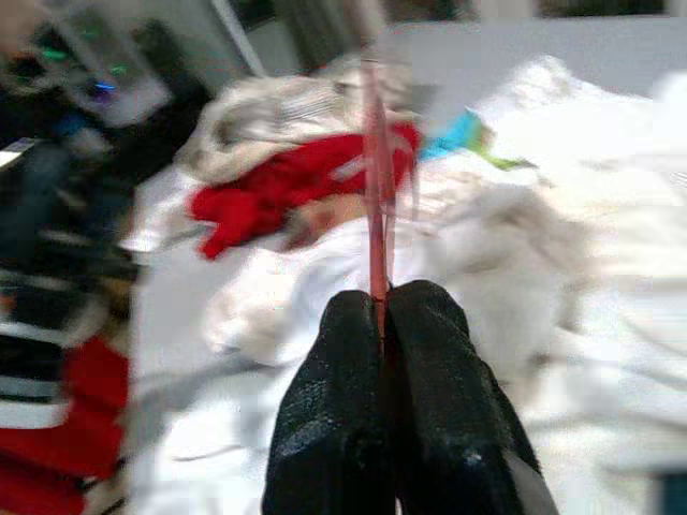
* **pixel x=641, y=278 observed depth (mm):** 241
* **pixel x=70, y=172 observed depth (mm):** 210
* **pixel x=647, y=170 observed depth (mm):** 324
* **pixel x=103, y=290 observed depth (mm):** 258
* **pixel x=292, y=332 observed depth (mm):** 339
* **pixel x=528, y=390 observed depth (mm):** 218
